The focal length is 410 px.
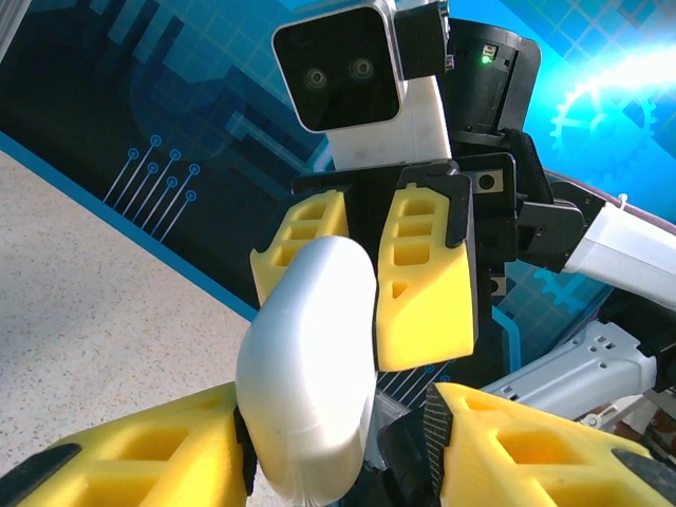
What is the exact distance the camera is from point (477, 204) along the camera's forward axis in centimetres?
17.0

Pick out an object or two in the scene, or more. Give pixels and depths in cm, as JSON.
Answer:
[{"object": "case", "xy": [312, 370], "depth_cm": 7.0}]

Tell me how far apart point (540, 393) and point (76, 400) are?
1.332ft

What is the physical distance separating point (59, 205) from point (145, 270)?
148 millimetres

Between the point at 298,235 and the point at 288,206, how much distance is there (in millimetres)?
18

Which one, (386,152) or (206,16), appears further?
(206,16)

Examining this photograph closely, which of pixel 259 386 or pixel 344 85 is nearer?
pixel 259 386

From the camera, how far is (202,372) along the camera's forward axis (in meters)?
0.47

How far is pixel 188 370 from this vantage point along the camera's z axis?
459 millimetres

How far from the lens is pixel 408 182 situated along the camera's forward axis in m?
0.14

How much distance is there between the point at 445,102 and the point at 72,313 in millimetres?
412

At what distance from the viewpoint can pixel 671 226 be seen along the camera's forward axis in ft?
1.10

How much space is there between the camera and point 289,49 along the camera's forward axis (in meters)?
0.15

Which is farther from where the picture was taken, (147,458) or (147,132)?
(147,132)

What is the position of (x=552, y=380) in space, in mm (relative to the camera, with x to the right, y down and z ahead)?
(199, 119, 378)

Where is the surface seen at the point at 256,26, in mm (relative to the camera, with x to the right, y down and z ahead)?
(-120, -333, 601)

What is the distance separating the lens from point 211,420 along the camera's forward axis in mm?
70

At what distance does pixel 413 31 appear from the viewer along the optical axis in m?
0.14
